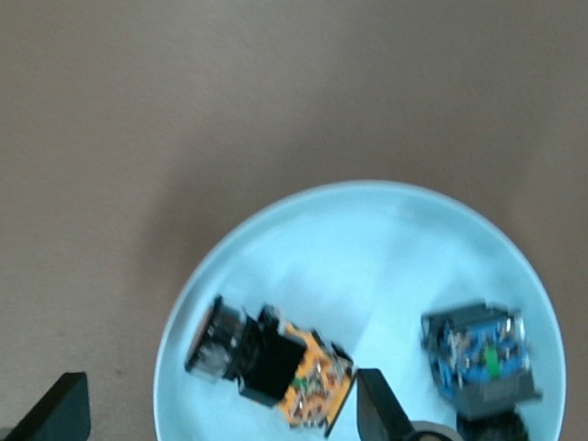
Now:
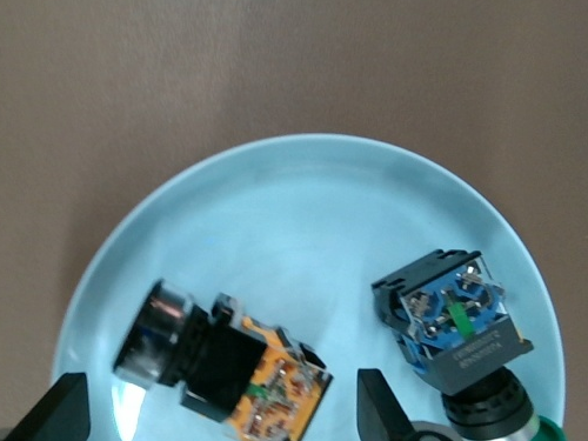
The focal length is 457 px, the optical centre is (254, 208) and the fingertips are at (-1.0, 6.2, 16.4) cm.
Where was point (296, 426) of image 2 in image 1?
[331, 409]
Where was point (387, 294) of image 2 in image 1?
[436, 328]
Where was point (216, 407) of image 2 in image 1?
[268, 396]
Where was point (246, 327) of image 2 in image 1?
[289, 332]
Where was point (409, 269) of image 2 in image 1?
[459, 313]
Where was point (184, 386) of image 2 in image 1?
[241, 380]
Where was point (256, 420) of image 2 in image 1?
[300, 405]
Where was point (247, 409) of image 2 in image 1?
[292, 397]
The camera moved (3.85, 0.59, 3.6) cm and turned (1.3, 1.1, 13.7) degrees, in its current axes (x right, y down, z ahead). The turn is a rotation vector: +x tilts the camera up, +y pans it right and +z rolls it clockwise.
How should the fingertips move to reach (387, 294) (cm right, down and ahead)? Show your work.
Same point in image 1: (436, 328)
Lens distortion: small
With the camera's turn undone = (436, 328) rotated by (-1.3, -1.1, -13.7) degrees = (451, 293)
Disparity in x = 451 - 387 = 64 px
Pixels from centre = 451 - 254 = 197 px
Depth = (focal length × move right - pixels from centre × move ahead) / disparity = (457 × 3.85 - 197 × 3.6) / 64 = (1759.45 - 709.2) / 64 = 1050.25 / 64 = 16.4 cm
Right of the camera = (x - centre x) × depth / focal length = (387 - 254) × 16.4 / 457 = 4.8 cm
Down from the camera = (y - centre y) × depth / focal length = (294 - 208) × 16.4 / 457 = 3.1 cm
Offset = (right, down, depth) - fingertips = (4.8, 3.1, 16.4) - (-1.0, 6.2, 16.4) = (5.8, -3.1, 0.0) cm
Would closing now pinch that exact spot? no
